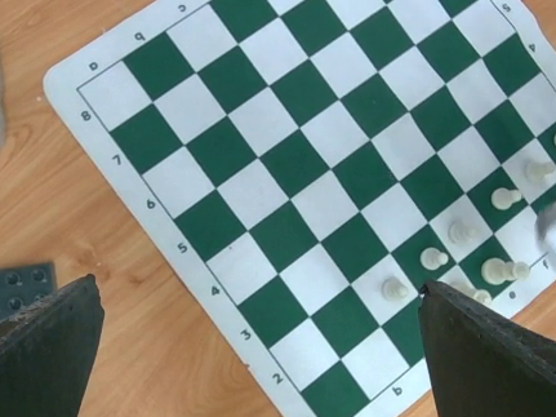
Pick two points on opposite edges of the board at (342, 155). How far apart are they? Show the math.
True size ≈ 33.5 cm
Endpoints: (180, 277), (531, 15)
Apparent size = √((531 - 180)² + (277 - 15)²) = 438 px
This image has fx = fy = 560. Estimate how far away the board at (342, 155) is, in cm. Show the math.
Distance = focal length × true size / apparent size = 560 × 33.5 / 438 = 42.8 cm
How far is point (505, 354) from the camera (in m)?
0.098
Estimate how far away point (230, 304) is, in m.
0.384
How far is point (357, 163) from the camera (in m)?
0.404
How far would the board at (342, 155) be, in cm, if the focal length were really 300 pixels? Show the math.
Distance = focal length × true size / apparent size = 300 × 33.5 / 438 = 22.9 cm
